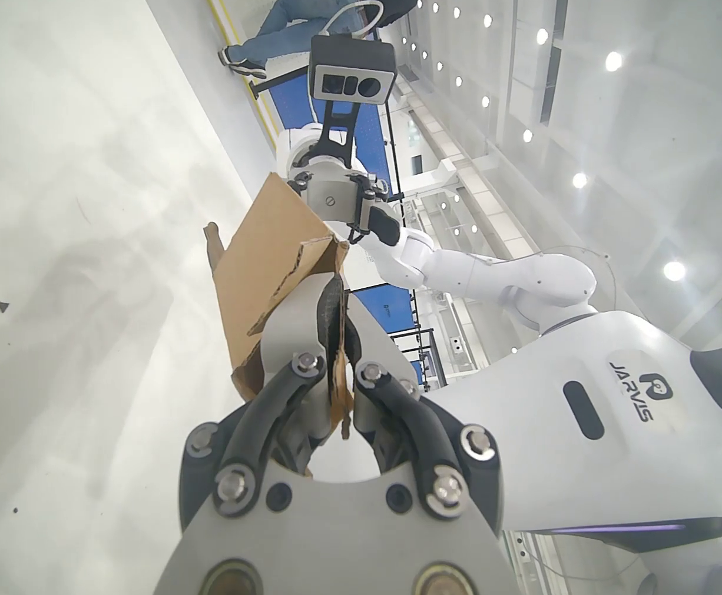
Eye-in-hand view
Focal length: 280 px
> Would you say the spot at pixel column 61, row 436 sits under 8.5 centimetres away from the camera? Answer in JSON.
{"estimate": false}
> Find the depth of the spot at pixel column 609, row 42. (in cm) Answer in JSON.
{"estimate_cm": 258.5}
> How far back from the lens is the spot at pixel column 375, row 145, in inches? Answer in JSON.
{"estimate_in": 115.3}
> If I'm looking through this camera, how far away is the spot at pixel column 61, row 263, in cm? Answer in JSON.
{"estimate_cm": 19.3}
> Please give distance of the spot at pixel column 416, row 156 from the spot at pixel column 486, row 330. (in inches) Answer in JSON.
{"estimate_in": 145.7}
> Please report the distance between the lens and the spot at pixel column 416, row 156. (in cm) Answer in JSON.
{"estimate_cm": 580.4}
